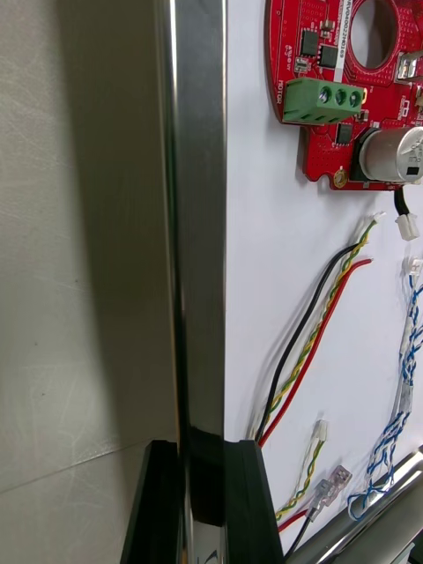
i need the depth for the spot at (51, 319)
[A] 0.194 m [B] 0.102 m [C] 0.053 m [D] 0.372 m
B
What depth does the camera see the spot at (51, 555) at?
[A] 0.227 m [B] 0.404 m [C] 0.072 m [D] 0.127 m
D
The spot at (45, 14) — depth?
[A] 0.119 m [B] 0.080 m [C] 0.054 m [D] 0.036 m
B
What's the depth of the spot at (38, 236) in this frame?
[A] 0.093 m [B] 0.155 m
A
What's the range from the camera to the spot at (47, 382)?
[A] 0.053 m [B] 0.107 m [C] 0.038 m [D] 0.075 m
B
